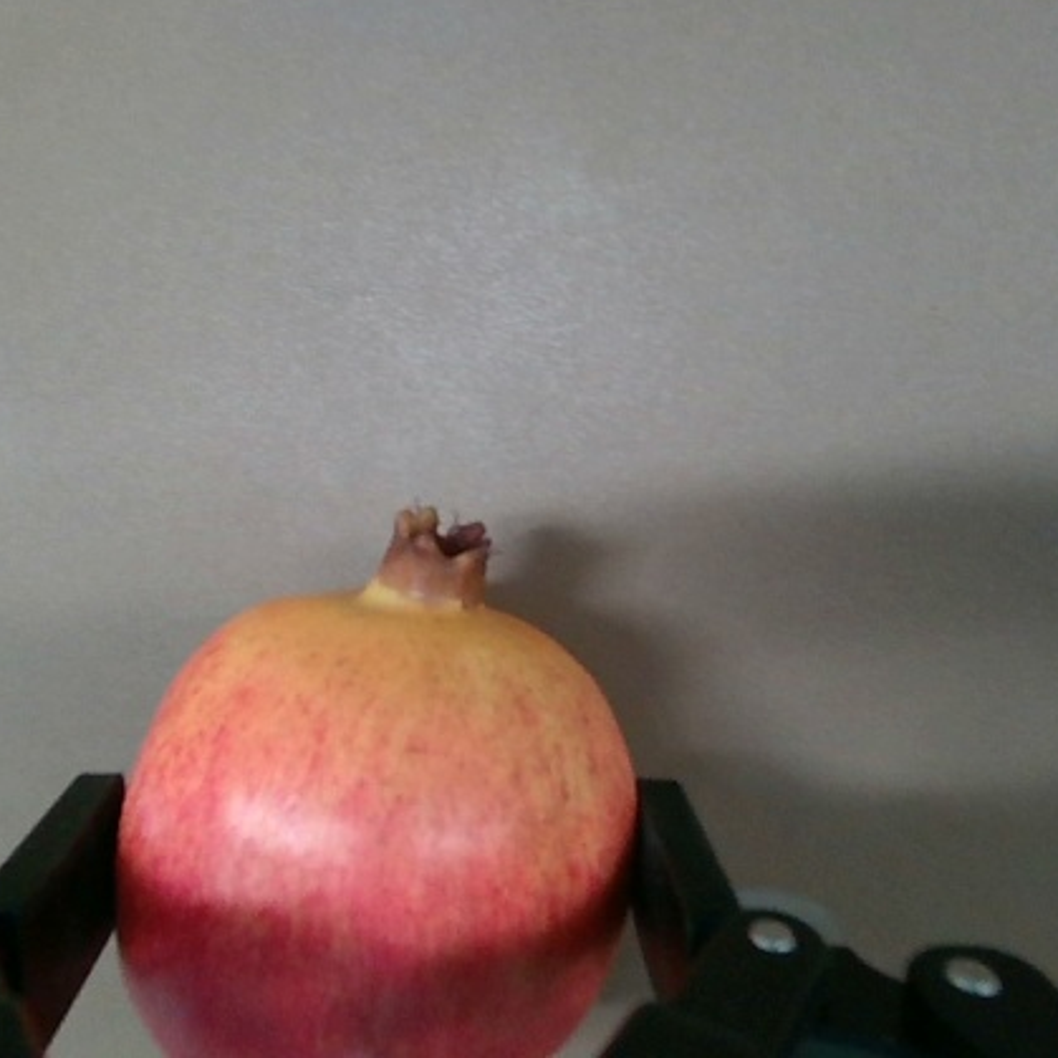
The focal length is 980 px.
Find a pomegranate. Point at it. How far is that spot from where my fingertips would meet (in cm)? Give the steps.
Where the fingertips would meet: pixel (386, 811), depth ≈ 16.4 cm
Pomegranate: pixel (380, 824), depth ≈ 11.8 cm
Ahead = object depth − fingertip depth = 11.8 − 16.4 = -4.6 cm
Right of the fingertips ≈ 0.2 cm
Down from the fingertips ≈ -1.5 cm
Total distance = √(ahead² + right² + down²) = √((-4.6)² + 0.2² + (-1.5)²) = 4.8 cm
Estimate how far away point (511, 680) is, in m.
0.13
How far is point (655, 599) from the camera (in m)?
0.17
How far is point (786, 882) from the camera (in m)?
0.17
